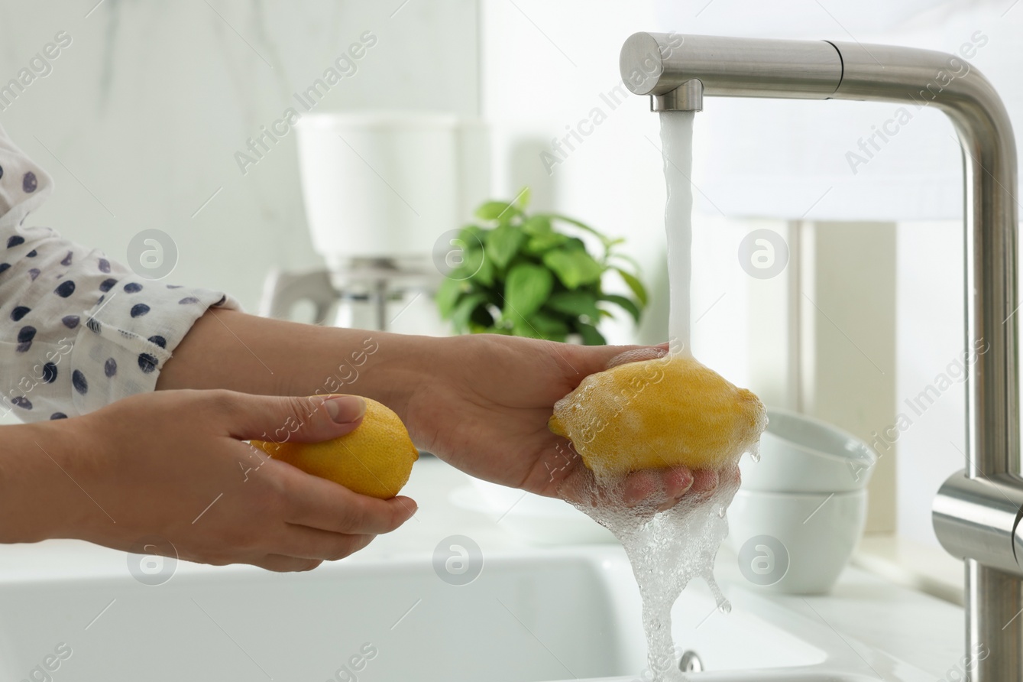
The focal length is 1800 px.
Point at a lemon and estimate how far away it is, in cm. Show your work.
Position in the image: (658, 417)
Opposite edges: (548, 422), (765, 415)
Span in the image = √((765 − 548)² + (422 − 415)²) = 217 px
Physical span ≈ 8.9 cm
Distance = focal length × physical span / span in the image = 1800 × 8.9 / 217 = 73.8 cm
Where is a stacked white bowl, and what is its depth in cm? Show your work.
Position in the image: (801, 504)
Opposite edges: (779, 589), (820, 421)
Span in the image = √((820 − 779)² + (589 − 421)²) = 173 px
Physical span ≈ 9.6 cm
Distance = focal length × physical span / span in the image = 1800 × 9.6 / 173 = 99.9 cm
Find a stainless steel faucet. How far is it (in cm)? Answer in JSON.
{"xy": [987, 487], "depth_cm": 76.2}
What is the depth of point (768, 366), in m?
1.19
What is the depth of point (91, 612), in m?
1.00
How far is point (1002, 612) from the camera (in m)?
0.78
